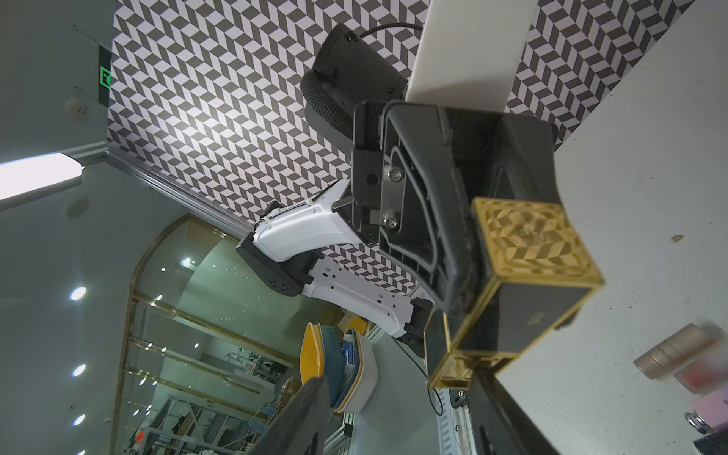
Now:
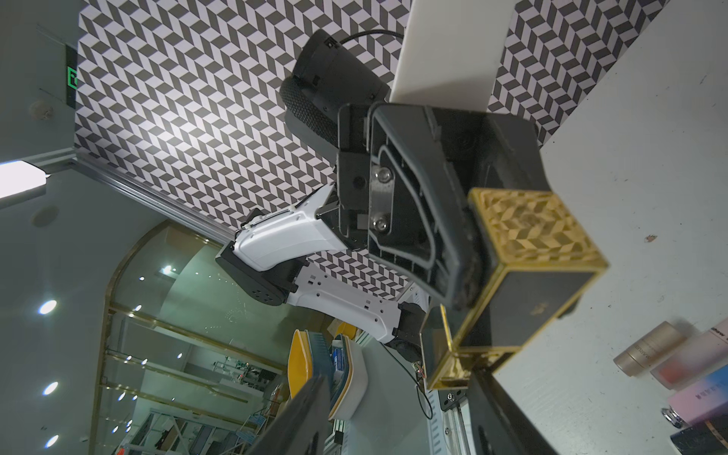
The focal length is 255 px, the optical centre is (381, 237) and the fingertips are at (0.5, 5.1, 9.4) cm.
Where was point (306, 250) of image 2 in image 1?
[322, 242]
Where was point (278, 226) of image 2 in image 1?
[296, 218]
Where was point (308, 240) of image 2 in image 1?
[324, 233]
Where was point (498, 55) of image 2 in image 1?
[517, 51]
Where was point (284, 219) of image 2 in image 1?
[302, 212]
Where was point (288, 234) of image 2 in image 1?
[305, 227]
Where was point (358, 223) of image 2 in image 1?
[370, 218]
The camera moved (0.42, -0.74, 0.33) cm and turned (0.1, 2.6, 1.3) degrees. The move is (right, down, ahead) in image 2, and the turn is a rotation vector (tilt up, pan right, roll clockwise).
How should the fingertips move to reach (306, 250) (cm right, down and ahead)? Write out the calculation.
Match in image 1: (322, 242)
Lens distortion: small
With the camera's turn undone = (322, 242) rotated by (-0.1, -2.6, -1.3) degrees = (310, 244)
Disparity in y = 244 - 250 = -6 px, too small to triangulate
Depth by eye ≈ 32.4 cm
Right of the camera ≈ -9.5 cm
Down from the camera ≈ 1.5 cm
From the fingertips = (right, down, depth) - fingertips = (-9.5, 1.5, 32.4) - (0.5, 5.1, 9.4) = (-10.0, -3.6, 23.0) cm
Would the fingertips close on that exact spot? no
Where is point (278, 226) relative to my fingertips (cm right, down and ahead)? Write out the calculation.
Match in image 1: (296, 218)
Lens distortion: small
With the camera's turn undone = (296, 218) rotated by (-0.1, -2.6, -1.3) degrees = (283, 220)
Disparity in y = 220 - 226 = -6 px, too small to triangulate
Depth by eye ≈ 31.4 cm
Right of the camera ≈ -12.8 cm
Down from the camera ≈ -1.2 cm
From the fingertips = (right, down, depth) - fingertips = (-12.8, -1.2, 31.4) - (0.5, 5.1, 9.4) = (-13.3, -6.3, 22.0) cm
Would the fingertips close on that exact spot? no
